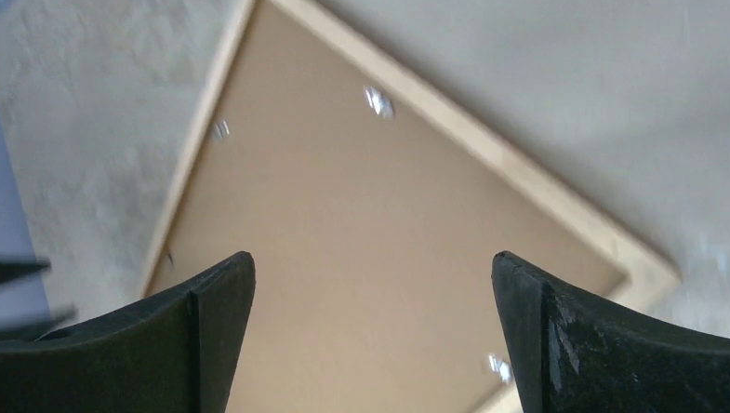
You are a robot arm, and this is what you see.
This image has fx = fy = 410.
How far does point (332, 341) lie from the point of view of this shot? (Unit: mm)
332
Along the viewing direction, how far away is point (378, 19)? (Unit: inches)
10.6
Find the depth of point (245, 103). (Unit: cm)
34.3
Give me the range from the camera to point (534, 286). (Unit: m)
0.109
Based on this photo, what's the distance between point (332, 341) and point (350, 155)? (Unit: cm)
15.4
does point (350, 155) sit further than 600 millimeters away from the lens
No
